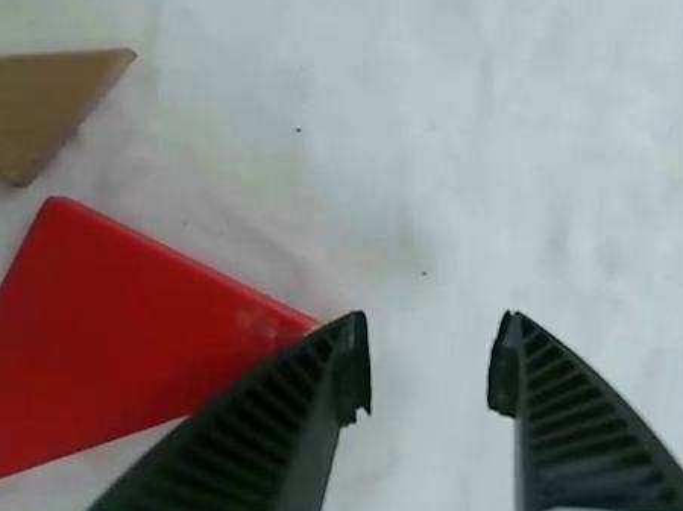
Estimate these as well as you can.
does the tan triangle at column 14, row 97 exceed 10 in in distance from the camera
Nope.
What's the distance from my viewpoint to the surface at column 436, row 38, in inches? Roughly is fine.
~6 in.
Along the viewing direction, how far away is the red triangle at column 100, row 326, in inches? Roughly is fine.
~6 in.
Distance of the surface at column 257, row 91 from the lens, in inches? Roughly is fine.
~6 in.
